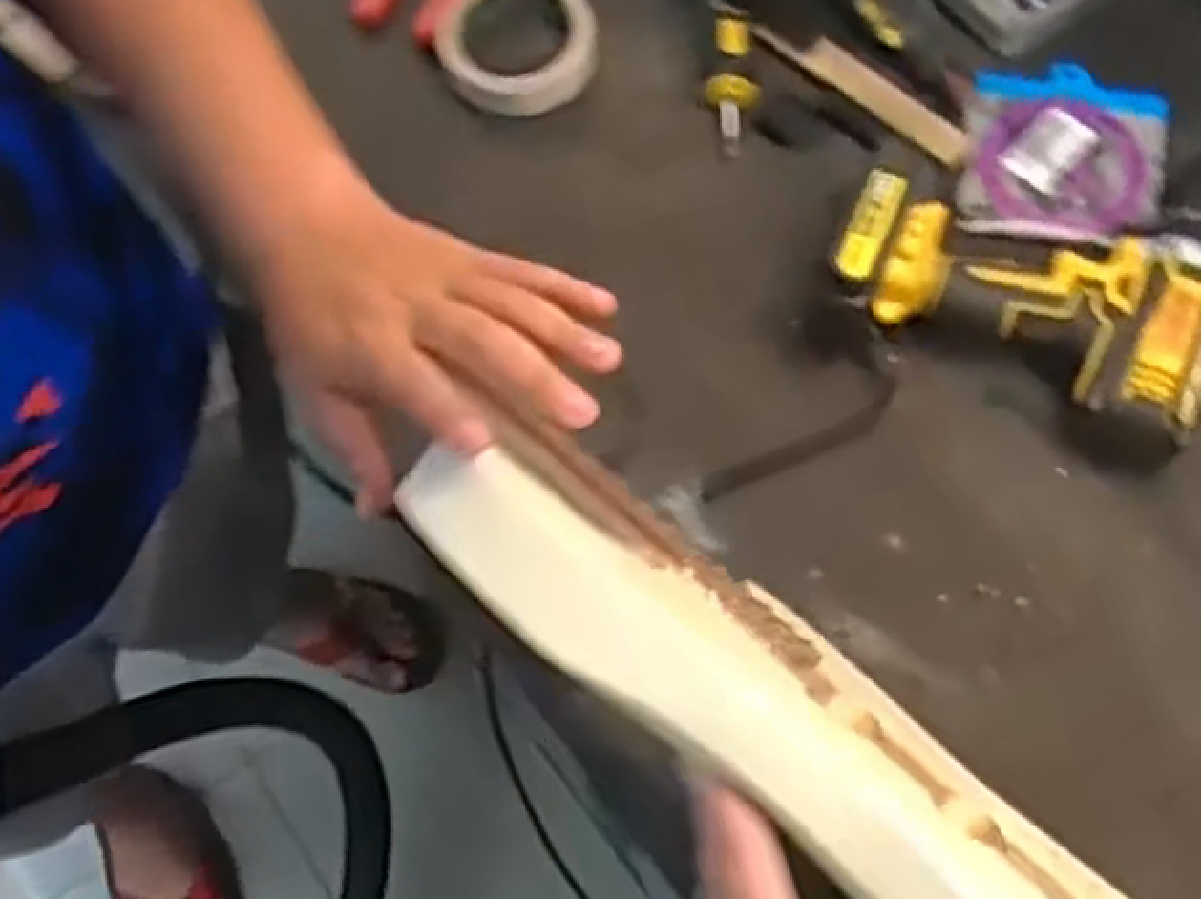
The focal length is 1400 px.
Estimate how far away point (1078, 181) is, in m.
0.82
